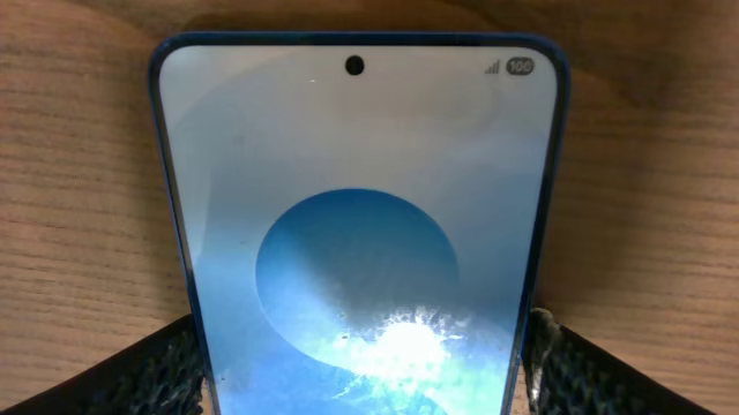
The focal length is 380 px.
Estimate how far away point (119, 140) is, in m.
0.08
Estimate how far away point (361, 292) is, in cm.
8.2
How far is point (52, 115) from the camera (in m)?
0.08
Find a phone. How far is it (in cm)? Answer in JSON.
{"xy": [360, 144], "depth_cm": 7.1}
